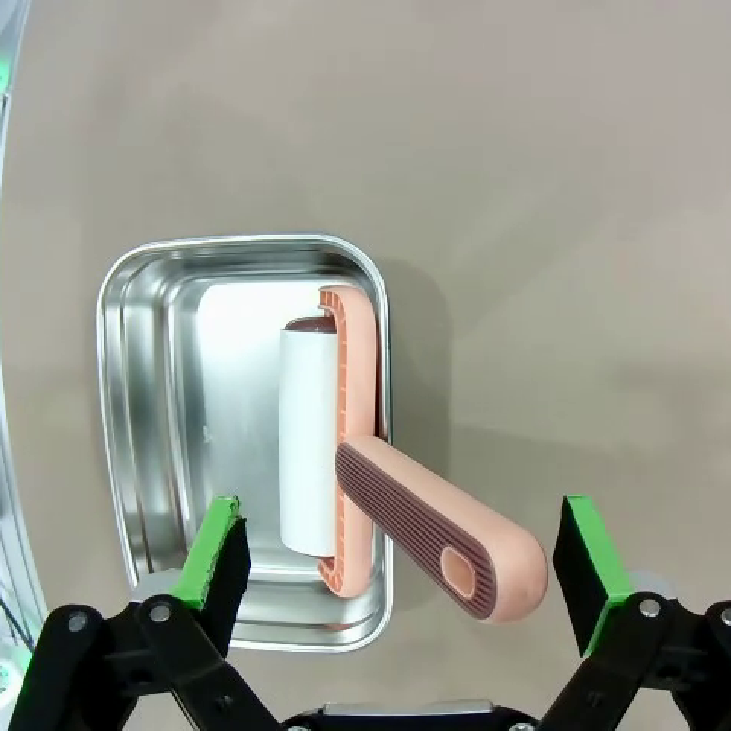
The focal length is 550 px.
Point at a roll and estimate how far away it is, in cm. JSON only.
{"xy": [309, 341], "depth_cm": 22.0}
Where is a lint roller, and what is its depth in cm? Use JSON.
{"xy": [482, 556], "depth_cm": 12.5}
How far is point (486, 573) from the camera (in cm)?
12.4
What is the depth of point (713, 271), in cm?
26.0
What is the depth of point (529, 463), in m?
0.275
